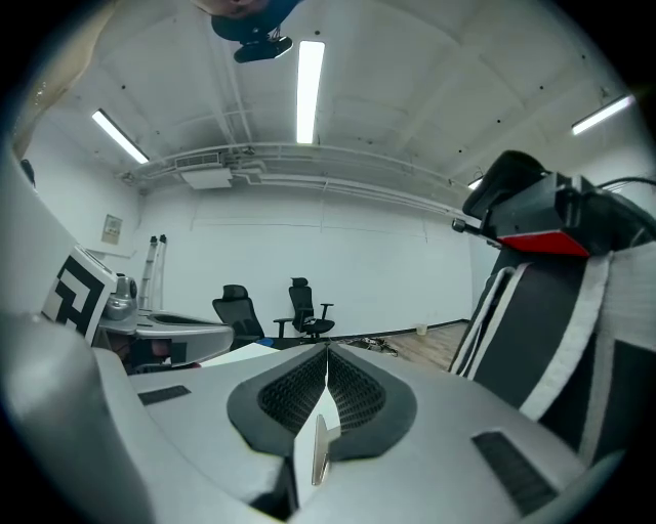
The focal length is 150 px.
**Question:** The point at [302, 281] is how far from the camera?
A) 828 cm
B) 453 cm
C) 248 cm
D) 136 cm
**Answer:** C

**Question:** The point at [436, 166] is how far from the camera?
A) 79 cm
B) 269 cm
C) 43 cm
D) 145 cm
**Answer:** B

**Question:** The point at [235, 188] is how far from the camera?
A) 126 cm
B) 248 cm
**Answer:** B

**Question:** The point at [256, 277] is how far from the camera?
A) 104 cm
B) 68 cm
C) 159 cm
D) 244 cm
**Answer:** D

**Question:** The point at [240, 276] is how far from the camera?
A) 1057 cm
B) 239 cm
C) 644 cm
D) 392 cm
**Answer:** B

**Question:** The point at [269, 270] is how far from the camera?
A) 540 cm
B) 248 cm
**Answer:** B

